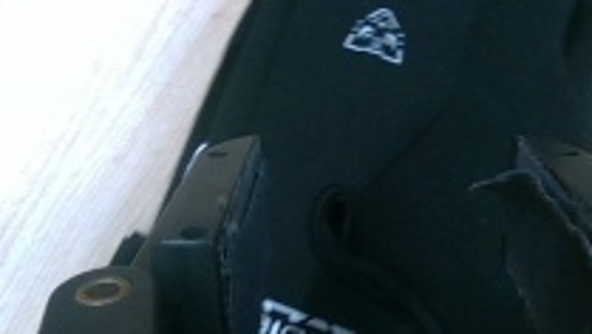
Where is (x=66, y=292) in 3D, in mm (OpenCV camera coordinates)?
(-27, 15, 75)

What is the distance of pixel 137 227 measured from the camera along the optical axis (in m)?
0.170

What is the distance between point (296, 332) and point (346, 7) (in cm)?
8.0

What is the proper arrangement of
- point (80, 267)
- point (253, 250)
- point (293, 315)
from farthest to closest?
point (80, 267)
point (293, 315)
point (253, 250)

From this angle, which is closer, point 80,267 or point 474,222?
point 474,222

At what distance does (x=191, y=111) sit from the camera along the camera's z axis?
0.589ft

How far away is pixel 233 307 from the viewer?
8.1cm

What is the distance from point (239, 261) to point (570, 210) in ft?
0.155

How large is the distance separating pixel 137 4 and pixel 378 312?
11.6cm

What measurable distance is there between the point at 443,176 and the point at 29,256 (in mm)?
110

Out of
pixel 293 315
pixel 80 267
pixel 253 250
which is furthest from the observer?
pixel 80 267

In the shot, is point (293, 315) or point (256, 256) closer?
point (256, 256)

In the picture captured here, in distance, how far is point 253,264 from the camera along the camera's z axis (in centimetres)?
9.5

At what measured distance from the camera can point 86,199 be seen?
172mm

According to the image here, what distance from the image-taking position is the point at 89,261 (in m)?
0.167

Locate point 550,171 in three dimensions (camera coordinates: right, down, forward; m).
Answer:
(0.039, 0.001, 0.092)

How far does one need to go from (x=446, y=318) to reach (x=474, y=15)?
0.255 feet

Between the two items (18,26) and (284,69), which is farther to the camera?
(18,26)

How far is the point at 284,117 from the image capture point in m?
0.148

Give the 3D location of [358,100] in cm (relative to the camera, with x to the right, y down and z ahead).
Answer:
(1.5, -1.6, 14.9)

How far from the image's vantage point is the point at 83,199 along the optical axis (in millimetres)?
172

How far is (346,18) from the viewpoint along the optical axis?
0.507 feet

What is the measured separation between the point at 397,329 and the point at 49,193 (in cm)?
10.1
